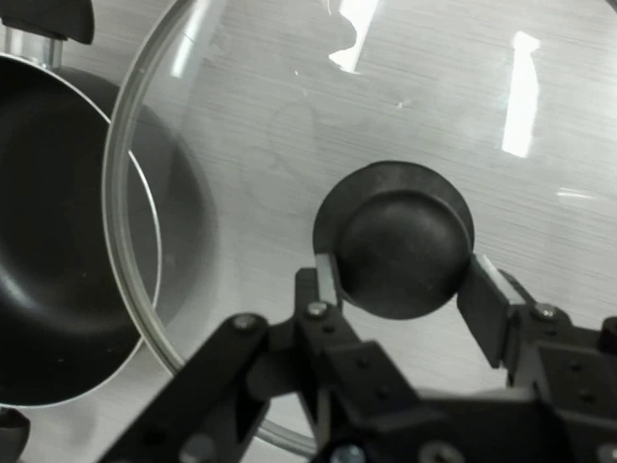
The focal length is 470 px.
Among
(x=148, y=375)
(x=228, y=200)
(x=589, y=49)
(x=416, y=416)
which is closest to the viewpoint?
(x=416, y=416)

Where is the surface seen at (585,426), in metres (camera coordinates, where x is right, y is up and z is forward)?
(0.046, -0.032, 0.078)

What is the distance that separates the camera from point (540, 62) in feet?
1.11

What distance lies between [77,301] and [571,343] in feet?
1.36

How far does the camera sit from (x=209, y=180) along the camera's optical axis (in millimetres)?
401

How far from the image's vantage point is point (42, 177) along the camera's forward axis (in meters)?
0.42

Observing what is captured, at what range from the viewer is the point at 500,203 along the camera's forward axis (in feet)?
1.19

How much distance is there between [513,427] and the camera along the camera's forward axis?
8.9 cm

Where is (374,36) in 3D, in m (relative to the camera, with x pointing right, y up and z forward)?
(0.050, 0.147, 0.355)

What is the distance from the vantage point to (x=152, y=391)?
0.46 m

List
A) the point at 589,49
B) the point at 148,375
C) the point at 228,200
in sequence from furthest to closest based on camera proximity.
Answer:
the point at 148,375 → the point at 228,200 → the point at 589,49

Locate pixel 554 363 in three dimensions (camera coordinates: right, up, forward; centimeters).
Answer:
(5.1, -2.7, 9.8)

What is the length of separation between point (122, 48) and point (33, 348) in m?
0.26

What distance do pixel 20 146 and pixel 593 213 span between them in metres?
0.47

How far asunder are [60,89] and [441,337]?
373mm

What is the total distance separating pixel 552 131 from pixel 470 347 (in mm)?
183

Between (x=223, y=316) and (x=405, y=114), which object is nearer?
(x=405, y=114)

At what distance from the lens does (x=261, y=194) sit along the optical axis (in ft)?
1.30

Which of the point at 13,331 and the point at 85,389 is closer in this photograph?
the point at 85,389

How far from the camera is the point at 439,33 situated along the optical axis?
346mm

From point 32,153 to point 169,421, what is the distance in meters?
0.40

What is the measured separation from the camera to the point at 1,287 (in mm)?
425

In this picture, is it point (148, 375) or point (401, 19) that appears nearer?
point (401, 19)
